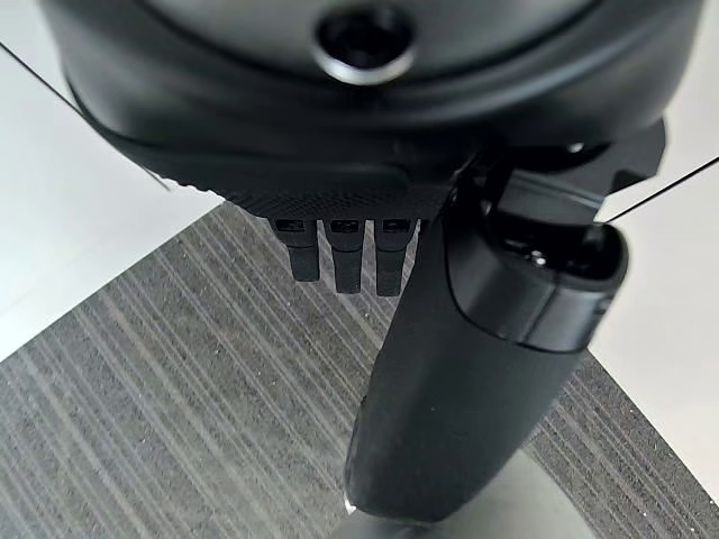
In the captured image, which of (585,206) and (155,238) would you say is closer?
(585,206)

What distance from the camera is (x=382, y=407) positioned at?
0.092 metres

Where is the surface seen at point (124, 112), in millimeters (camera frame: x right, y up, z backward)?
(-36, 25, -49)

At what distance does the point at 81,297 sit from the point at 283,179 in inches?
25.48

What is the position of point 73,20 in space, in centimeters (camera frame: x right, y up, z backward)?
(-3.7, 3.2, -4.1)

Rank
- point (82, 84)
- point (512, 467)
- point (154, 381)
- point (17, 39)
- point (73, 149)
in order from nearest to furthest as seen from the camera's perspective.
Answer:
point (82, 84) < point (512, 467) < point (17, 39) < point (73, 149) < point (154, 381)

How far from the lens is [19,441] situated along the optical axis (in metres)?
0.492

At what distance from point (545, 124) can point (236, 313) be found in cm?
54.7

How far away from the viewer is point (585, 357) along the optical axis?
54.1cm

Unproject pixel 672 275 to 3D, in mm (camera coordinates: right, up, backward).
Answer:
(297, 8, -339)

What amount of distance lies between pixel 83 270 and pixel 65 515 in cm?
35.5

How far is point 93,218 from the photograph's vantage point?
441 millimetres

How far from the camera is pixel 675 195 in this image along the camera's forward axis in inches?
11.28

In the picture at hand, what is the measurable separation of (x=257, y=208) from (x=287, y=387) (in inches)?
19.08

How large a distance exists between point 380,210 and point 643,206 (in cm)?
35.0

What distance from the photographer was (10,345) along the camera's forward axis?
0.502 meters

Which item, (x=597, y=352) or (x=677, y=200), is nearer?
(x=677, y=200)

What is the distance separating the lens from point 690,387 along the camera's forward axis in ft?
1.358

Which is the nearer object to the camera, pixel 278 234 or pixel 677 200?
pixel 278 234

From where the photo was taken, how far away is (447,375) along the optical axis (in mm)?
73

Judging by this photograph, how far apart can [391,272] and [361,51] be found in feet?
0.393

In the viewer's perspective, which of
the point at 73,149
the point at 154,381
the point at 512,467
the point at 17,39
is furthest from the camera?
the point at 154,381

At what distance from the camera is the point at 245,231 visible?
21.99 inches
